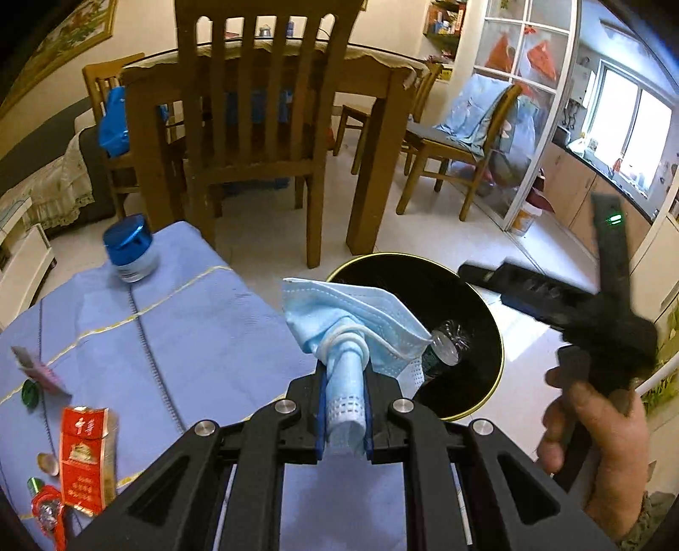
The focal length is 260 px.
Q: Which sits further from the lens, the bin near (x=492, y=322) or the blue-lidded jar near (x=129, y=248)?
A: the bin
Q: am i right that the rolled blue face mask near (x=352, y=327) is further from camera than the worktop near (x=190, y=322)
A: no
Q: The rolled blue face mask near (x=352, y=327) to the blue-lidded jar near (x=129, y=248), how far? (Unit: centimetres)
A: 25.8 centimetres
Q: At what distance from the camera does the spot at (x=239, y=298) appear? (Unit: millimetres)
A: 241 millimetres
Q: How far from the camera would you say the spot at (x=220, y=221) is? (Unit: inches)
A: 42.7 inches
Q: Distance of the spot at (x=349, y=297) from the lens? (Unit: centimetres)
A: 12.5 centimetres
